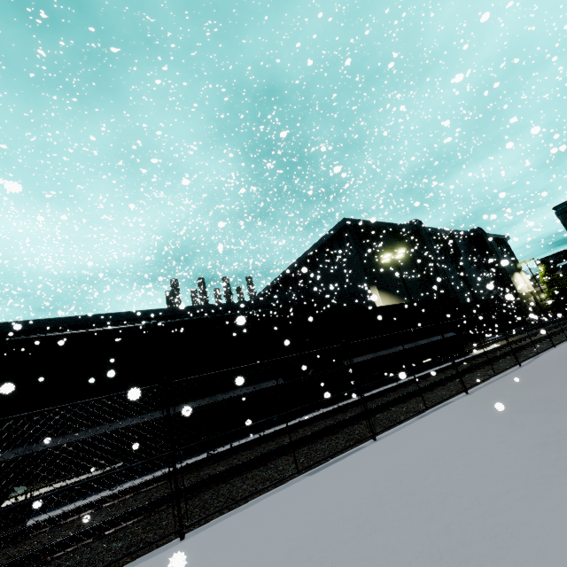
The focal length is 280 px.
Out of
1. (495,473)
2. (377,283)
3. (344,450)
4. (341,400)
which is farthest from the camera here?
(377,283)

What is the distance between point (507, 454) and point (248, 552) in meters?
3.99

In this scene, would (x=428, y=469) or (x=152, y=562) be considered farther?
(x=428, y=469)

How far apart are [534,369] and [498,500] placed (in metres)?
9.18

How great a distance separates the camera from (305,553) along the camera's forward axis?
9.88 feet

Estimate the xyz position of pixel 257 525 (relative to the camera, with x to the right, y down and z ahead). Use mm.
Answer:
(-358, 3317, 3881)

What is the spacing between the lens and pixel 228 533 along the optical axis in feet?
12.6

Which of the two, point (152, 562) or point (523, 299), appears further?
point (523, 299)

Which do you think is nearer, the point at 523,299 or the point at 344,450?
the point at 344,450

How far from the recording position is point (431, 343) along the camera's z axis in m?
17.0

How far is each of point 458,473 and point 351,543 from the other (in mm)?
1980

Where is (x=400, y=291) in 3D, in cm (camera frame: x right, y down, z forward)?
(1293, 93, 3122)

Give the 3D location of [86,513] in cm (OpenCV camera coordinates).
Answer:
(-413, 481, 594)

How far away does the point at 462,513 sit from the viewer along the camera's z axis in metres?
3.31

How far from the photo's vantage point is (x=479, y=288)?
40.7 meters

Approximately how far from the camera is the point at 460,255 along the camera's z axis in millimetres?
40281

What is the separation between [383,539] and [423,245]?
39658mm

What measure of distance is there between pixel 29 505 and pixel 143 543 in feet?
24.7

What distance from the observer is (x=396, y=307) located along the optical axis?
17.0 metres

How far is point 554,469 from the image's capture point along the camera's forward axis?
3869mm

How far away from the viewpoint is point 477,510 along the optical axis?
10.9ft

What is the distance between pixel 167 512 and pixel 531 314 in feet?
43.2

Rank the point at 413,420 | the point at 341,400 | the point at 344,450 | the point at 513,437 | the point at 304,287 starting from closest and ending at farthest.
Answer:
the point at 513,437 → the point at 344,450 → the point at 413,420 → the point at 341,400 → the point at 304,287
